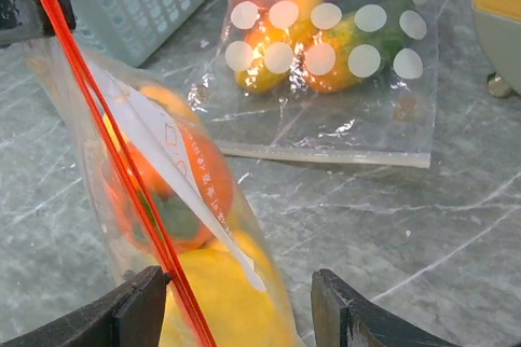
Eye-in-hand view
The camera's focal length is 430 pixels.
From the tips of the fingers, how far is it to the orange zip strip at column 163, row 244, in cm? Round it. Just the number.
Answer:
3
